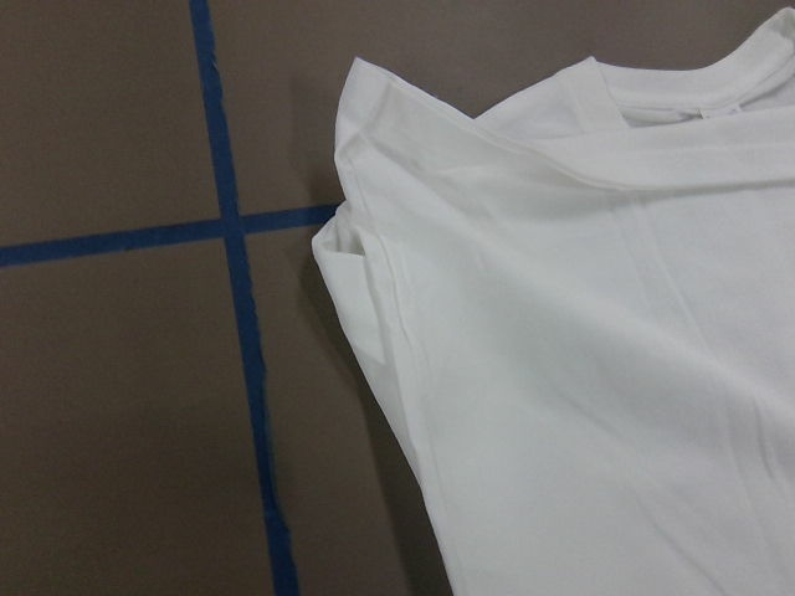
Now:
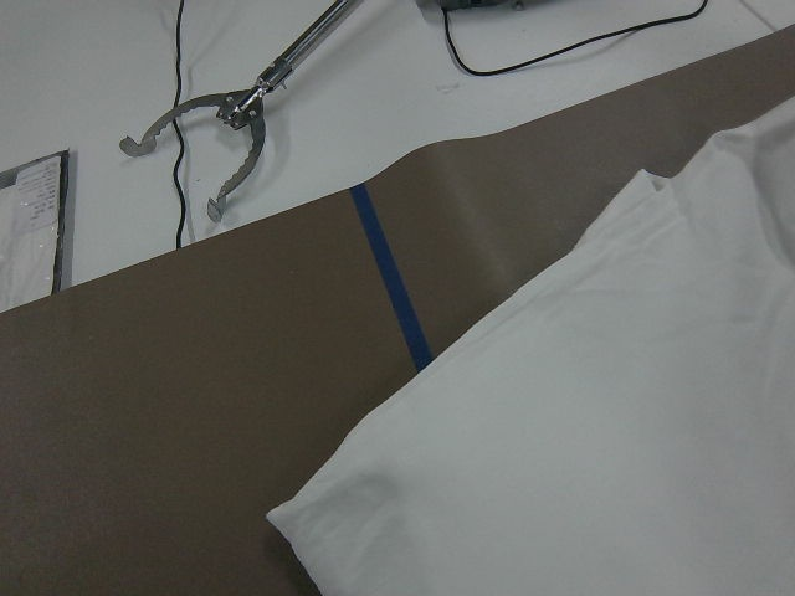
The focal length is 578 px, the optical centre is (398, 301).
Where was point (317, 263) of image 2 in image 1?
out of view
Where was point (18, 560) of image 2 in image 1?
out of view
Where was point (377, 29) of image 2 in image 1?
out of view
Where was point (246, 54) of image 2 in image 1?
out of view
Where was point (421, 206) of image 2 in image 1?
out of view
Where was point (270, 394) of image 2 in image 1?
out of view
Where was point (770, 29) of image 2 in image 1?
out of view
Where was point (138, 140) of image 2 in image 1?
out of view
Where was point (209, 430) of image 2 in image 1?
out of view
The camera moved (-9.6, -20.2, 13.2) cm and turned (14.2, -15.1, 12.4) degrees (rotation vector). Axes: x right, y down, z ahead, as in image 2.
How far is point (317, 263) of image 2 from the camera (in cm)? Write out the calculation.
In image 1: out of view, so can't triangulate
Estimated depth ≈ 34.2 cm
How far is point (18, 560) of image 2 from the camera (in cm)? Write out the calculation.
In image 1: out of view, so can't triangulate
Estimated depth ≈ 28.2 cm
